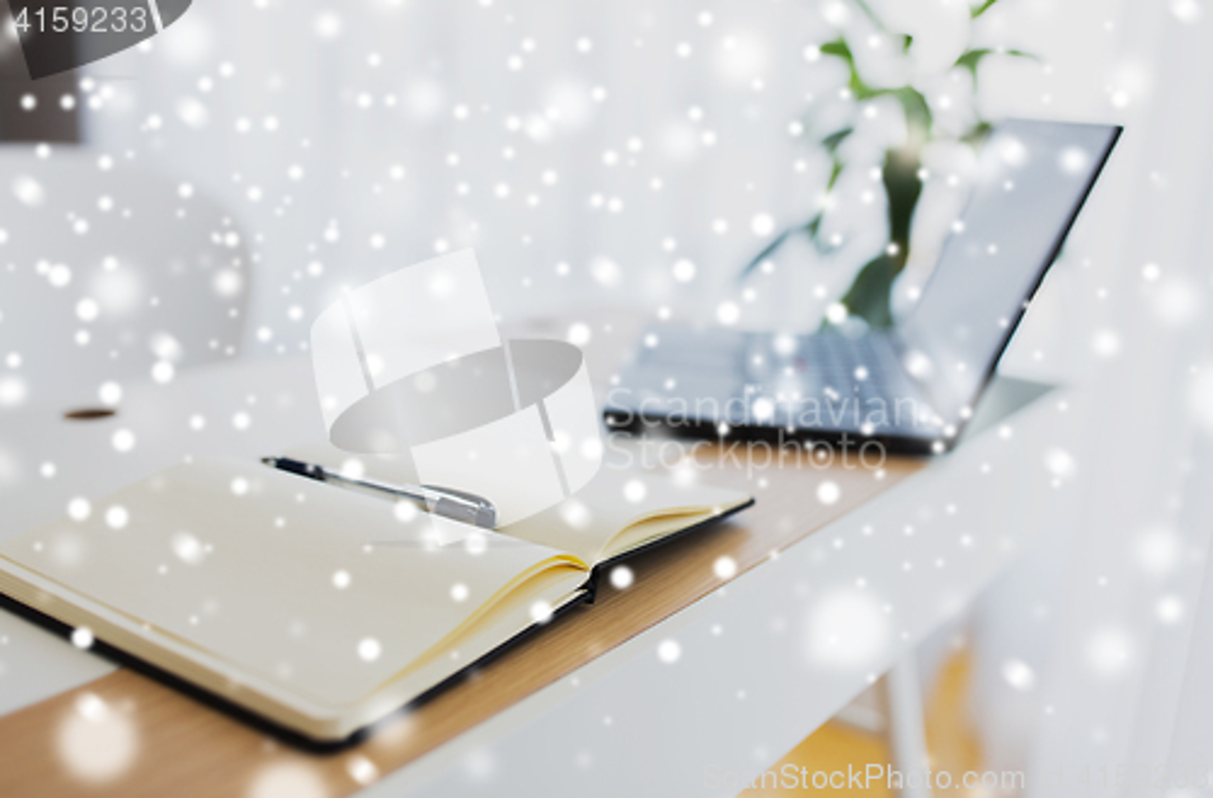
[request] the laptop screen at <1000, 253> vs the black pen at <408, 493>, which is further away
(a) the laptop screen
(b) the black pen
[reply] a
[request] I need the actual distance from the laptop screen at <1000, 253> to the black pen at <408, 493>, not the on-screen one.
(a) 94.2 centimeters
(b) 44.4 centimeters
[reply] b
